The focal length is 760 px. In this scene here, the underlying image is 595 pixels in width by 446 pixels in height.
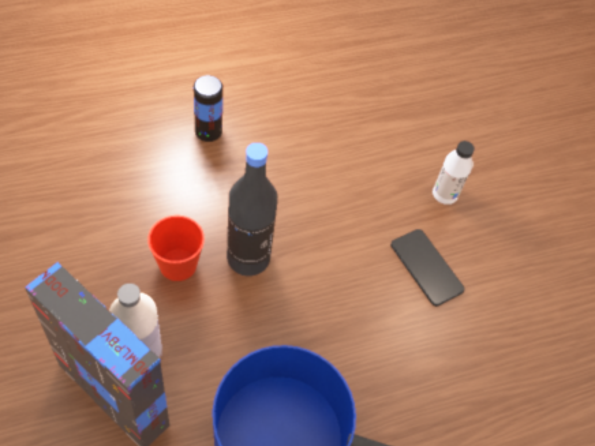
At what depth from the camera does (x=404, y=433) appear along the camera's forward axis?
118.3cm

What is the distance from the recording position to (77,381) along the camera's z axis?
115.9 cm

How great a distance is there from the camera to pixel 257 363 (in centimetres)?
114.3

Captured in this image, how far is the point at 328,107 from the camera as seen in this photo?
4.995 ft

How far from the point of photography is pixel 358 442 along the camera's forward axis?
1050 mm

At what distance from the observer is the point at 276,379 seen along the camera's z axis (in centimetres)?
120.5

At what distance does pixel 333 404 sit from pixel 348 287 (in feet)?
0.713

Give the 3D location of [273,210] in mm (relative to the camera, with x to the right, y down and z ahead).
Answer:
(-37, -19, 1161)

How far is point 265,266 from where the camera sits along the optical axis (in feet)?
4.273

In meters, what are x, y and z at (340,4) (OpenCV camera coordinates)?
(0.096, -0.489, 1.687)

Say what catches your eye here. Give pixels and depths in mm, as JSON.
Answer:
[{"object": "phone", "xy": [427, 268], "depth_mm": 1334}, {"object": "bottle", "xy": [455, 173], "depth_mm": 1343}, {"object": "can", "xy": [208, 108], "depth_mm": 1360}, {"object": "pot", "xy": [296, 427], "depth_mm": 1168}]

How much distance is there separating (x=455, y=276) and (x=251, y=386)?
0.406 metres

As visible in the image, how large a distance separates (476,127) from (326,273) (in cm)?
47.0

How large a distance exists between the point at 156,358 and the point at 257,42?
867 mm

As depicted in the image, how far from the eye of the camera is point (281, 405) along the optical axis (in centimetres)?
118.4
